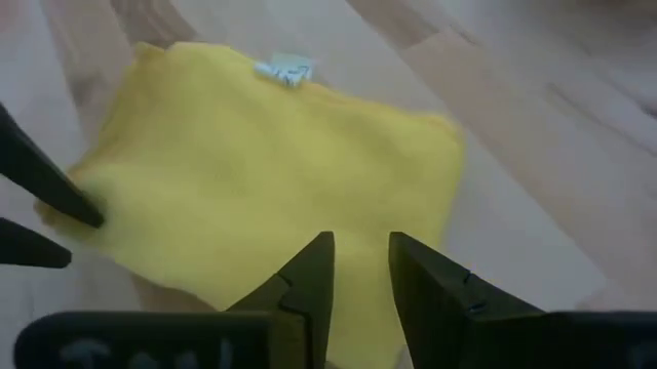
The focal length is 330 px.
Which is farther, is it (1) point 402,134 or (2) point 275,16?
(2) point 275,16

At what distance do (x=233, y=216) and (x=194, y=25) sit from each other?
153mm

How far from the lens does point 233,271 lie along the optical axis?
0.115m

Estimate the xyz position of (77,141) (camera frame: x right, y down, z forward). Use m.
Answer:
(-0.140, -0.025, 0.183)

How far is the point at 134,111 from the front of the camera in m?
0.142

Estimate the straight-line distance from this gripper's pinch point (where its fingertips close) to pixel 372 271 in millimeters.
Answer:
11

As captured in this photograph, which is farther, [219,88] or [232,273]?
[219,88]

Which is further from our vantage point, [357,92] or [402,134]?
[357,92]

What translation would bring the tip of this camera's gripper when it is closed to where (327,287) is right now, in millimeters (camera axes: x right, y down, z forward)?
(-11, 6, -28)

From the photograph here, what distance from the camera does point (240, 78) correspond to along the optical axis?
14.3 centimetres

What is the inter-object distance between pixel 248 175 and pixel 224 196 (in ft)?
0.040

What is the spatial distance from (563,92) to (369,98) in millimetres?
100

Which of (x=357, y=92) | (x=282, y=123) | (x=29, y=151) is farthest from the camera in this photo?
(x=357, y=92)

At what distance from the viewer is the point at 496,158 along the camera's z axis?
159mm

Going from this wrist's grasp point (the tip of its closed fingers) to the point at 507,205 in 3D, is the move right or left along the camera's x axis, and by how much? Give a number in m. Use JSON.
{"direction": "right", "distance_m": 0.070}

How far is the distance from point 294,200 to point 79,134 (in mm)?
143

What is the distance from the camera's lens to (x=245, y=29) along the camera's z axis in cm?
20.6

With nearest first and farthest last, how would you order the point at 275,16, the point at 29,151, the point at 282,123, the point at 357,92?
the point at 29,151, the point at 282,123, the point at 357,92, the point at 275,16

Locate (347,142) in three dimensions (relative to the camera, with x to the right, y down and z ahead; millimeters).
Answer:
(7, -17, 132)

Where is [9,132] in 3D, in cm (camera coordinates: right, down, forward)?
(-9.5, -1.6, 9.8)

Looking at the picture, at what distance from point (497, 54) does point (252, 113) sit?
5.50 inches

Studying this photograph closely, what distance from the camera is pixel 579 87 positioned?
0.171 metres

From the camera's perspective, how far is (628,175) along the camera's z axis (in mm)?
151

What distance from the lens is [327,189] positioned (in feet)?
0.415

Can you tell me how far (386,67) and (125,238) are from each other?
0.151 meters

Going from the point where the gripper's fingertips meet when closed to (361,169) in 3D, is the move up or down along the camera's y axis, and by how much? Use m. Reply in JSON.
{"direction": "up", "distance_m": 0.025}

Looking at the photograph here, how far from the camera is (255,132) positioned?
0.136 m
